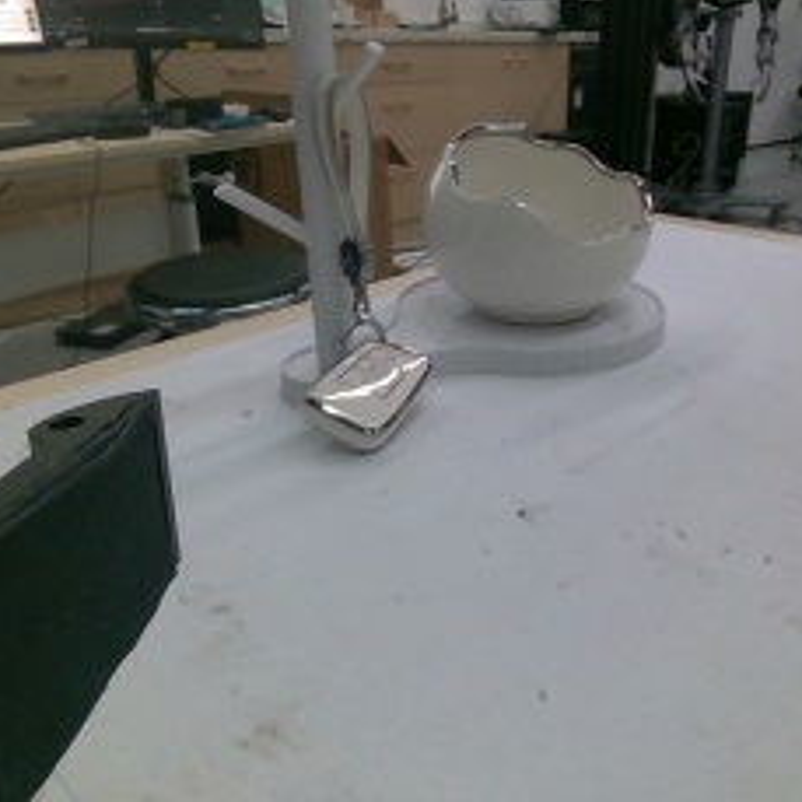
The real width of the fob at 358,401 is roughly 0.04 metres.
